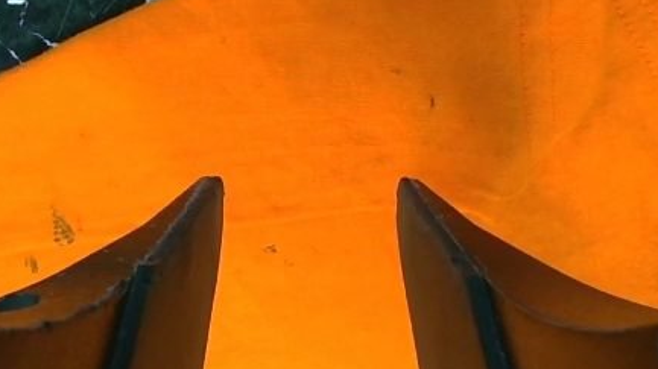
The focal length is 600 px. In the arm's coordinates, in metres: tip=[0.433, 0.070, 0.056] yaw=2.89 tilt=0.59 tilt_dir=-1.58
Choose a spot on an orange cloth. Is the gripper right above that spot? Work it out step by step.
Orange cloth: at (502, 40)
Spot straight below the gripper: (329, 139)
Offset right in the picture ≈ 0.048 m
Offset up in the picture ≈ 0.034 m
Picture right, in the arm's axes = (cos(yaw), sin(yaw)) = (cos(2.89), sin(2.89)) = (-0.969, 0.249)
Picture up, in the arm's axes = (-sin(yaw), cos(yaw)) = (-0.249, -0.969)
Move = offset right × picture right + offset up × picture up = 0.048 × (-0.969, 0.249) + 0.034 × (-0.249, -0.969) = (-0.055, -0.021) m
Target = tip + move = (0.433, 0.070) + (-0.055, -0.021) = (0.378, 0.049) m
Length of the move = √((-0.055)² + (-0.021)²) = 0.059 m
Lined up (within 0.02 m)? 0.059 ≥ 0.02, so no
